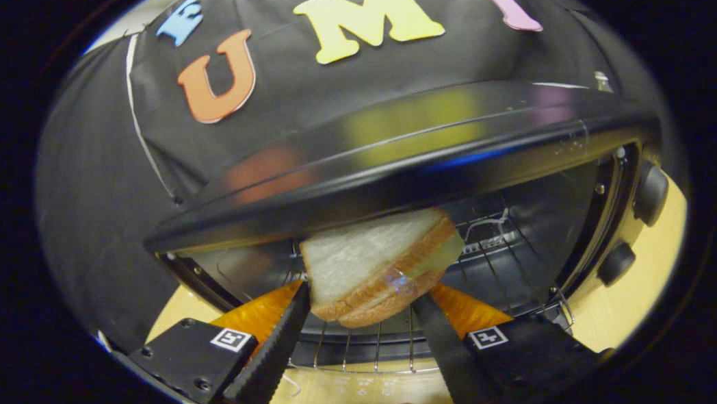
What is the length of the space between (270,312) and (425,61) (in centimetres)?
58.2

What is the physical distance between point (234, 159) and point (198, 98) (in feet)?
0.94

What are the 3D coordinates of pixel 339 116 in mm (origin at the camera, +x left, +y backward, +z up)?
(47, -500, 233)

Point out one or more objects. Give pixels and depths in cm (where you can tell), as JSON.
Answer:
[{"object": "black toaster oven", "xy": [398, 179], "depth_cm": 6.0}, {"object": "light wooden table", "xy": [637, 289]}, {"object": "oven door", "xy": [357, 392]}, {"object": "wire rack", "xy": [371, 347]}]

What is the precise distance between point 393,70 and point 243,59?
42.0 cm

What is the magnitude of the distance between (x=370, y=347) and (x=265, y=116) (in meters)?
0.60

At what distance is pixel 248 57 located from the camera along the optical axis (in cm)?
44.2

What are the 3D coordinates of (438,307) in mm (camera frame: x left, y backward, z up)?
(-42, -102, -65)

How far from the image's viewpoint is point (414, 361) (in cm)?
14.2

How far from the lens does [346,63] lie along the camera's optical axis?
1.440ft

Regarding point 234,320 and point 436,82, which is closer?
point 234,320

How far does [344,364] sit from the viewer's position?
150 mm

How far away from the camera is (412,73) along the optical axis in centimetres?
43.1

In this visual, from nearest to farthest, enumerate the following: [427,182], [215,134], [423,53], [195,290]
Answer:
[427,182], [195,290], [423,53], [215,134]

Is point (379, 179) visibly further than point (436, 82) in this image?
No

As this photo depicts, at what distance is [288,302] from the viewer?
0.12 metres

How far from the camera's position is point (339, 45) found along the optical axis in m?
0.42

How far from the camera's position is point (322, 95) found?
48.3cm
